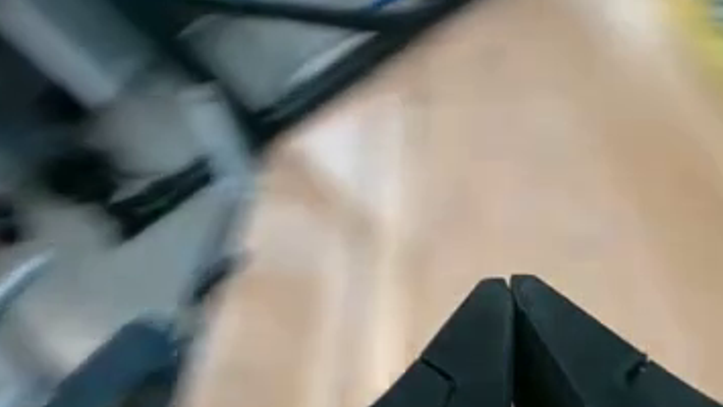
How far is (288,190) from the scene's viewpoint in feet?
2.306

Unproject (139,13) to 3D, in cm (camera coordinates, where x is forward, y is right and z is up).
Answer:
(74.5, -23.9, 20.8)

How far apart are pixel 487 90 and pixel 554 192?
18.1 centimetres

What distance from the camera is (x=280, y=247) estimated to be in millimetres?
617

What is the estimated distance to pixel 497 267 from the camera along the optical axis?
15.00 inches

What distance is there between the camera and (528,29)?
0.573 m

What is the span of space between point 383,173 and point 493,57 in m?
0.146

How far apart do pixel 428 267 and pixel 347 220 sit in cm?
14.1

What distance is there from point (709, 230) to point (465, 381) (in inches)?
10.67

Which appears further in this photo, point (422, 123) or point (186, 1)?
point (186, 1)

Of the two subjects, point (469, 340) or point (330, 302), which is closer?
point (469, 340)

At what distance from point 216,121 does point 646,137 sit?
53.7cm

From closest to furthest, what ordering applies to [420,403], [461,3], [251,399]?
[420,403], [251,399], [461,3]

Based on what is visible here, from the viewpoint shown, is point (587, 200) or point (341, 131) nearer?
point (587, 200)

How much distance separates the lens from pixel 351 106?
2.461 feet

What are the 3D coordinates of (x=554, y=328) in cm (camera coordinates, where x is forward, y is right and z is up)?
(8.1, 2.4, -1.6)

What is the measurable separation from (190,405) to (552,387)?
498 millimetres

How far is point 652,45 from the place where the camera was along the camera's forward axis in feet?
1.392

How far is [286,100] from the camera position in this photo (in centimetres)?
83.8

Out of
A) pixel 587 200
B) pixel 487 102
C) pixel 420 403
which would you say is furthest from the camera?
pixel 487 102

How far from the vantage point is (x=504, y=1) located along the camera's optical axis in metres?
0.661

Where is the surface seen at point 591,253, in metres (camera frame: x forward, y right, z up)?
(0.335, 0.121, -0.026)

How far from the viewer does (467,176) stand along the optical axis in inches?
18.67
